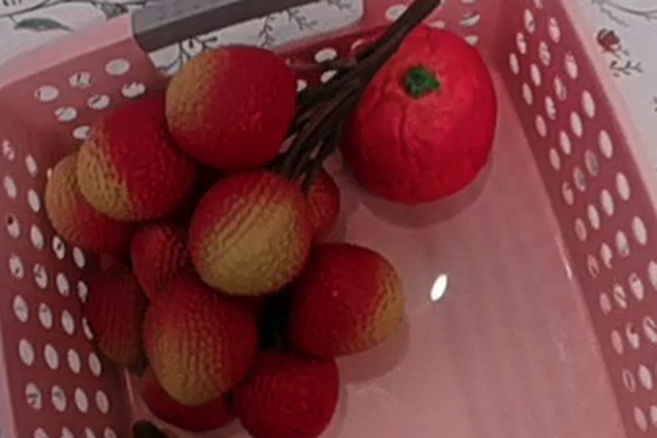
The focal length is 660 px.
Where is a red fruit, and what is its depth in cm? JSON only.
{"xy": [417, 142], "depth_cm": 21.5}
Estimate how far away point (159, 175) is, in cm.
18.9
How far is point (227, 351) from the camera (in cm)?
18.9
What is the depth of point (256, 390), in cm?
20.7
